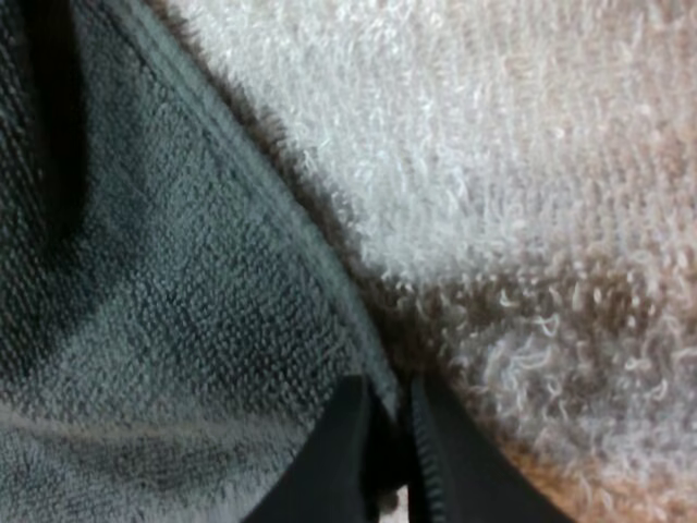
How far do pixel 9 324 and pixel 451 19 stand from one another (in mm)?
110

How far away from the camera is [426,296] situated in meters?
0.121

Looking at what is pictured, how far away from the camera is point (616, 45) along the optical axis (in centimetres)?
10.6

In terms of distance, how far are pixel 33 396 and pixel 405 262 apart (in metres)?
0.089

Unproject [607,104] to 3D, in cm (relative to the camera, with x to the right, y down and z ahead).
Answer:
(4.1, -2.7, 10.8)

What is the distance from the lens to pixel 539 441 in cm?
12.6

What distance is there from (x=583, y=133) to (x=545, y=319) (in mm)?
33

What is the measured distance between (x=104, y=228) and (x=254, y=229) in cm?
3.5

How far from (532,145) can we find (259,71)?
0.055 meters

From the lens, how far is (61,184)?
5.46 inches

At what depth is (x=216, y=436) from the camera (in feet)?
0.456

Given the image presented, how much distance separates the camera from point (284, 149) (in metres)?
0.133

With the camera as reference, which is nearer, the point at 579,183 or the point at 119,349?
the point at 579,183

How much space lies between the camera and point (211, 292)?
0.133m

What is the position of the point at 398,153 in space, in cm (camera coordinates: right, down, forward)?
(0.8, -2.2, 12.4)

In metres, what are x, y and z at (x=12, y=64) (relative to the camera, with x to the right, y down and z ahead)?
(-0.066, -0.040, 0.129)

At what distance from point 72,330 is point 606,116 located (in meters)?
0.114

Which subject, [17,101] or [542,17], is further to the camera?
[17,101]

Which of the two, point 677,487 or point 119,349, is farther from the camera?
point 119,349

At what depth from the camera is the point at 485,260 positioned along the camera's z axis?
0.121 m

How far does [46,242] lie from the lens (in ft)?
0.456
